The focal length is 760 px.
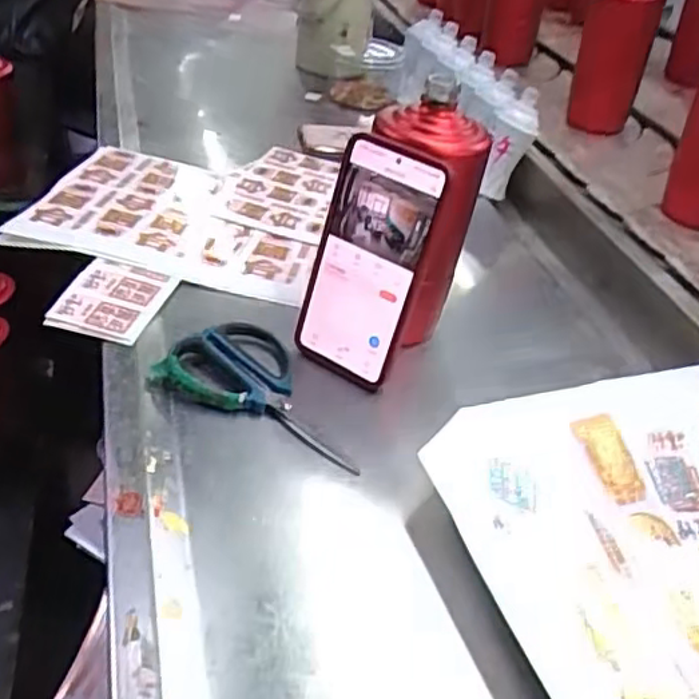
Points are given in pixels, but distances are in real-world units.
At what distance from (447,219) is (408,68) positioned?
2.329 ft

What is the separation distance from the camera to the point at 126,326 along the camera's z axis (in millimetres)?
565

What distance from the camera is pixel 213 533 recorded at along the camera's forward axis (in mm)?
441

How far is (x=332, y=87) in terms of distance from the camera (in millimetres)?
1151

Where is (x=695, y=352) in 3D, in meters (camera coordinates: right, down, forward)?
(0.277, 0.002, 0.609)

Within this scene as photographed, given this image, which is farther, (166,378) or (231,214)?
(231,214)

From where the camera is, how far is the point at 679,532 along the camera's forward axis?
1.541 feet

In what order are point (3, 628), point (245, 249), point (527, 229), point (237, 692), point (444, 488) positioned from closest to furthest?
point (237, 692)
point (444, 488)
point (245, 249)
point (3, 628)
point (527, 229)

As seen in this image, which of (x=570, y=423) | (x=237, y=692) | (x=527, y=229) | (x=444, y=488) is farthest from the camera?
(x=527, y=229)

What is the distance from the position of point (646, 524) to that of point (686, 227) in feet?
1.443

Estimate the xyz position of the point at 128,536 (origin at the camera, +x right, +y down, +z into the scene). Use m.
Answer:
(-0.123, 0.104, 0.417)

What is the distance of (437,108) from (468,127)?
2.5 centimetres

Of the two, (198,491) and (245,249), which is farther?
(245,249)

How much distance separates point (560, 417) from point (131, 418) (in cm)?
28.7

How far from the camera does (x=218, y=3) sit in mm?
1349

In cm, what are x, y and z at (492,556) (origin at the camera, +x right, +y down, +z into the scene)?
(8.0, 11.6, 42.4)

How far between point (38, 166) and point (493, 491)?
1058 mm

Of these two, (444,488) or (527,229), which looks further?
(527,229)

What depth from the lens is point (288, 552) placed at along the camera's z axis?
0.431m

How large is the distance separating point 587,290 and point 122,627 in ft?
1.790

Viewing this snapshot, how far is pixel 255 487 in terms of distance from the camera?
47.2 cm

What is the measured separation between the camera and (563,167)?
92.7cm

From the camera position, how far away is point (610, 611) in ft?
1.387
